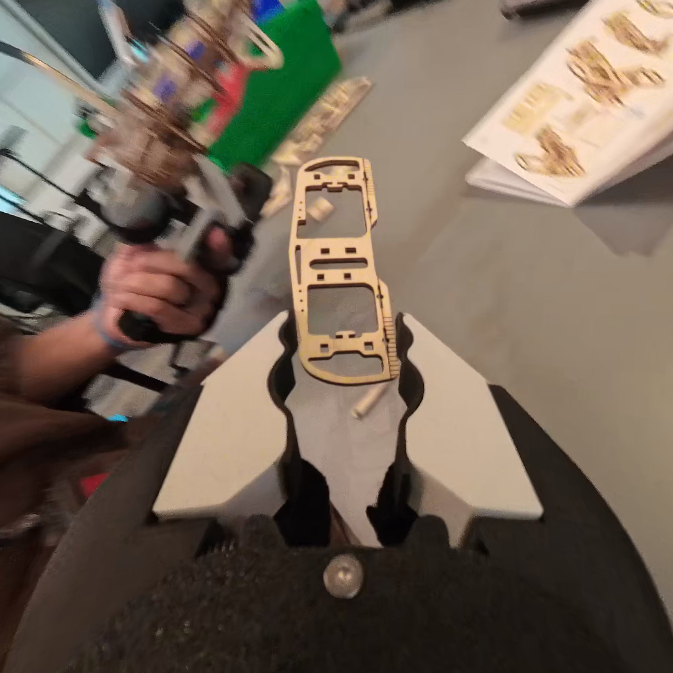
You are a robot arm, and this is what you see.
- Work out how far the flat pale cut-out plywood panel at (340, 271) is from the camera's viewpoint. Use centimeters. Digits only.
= 14.5
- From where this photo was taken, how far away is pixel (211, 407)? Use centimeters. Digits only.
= 8.6
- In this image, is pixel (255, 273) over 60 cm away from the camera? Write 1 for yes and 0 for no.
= 0
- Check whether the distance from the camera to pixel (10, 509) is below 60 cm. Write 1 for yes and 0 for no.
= 1
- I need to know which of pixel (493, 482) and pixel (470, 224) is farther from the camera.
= pixel (470, 224)
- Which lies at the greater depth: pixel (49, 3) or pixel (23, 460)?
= pixel (49, 3)
